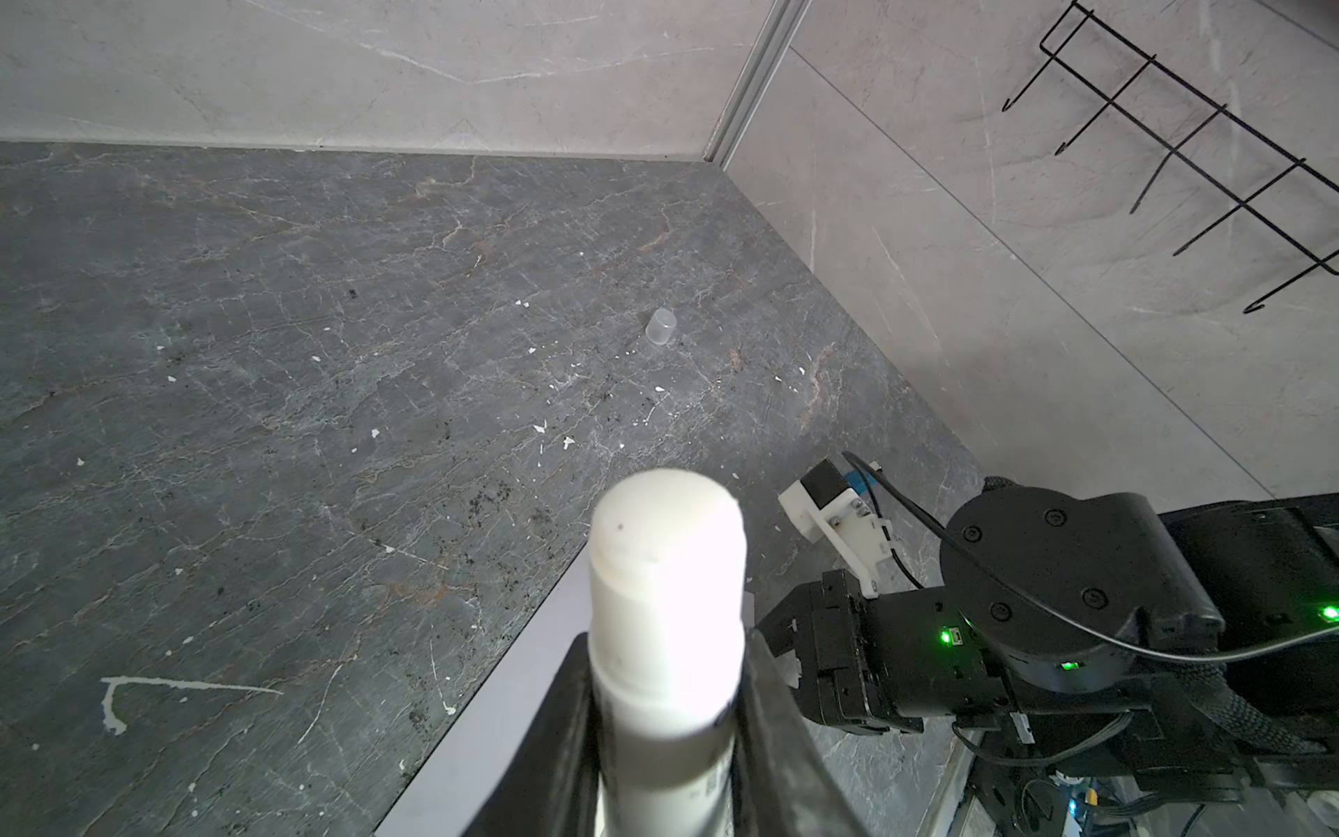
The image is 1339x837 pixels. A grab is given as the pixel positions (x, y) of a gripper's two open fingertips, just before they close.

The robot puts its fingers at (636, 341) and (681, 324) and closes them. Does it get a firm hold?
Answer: Yes

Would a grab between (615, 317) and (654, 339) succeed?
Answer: No

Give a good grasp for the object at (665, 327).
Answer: [[640, 319], [676, 342]]

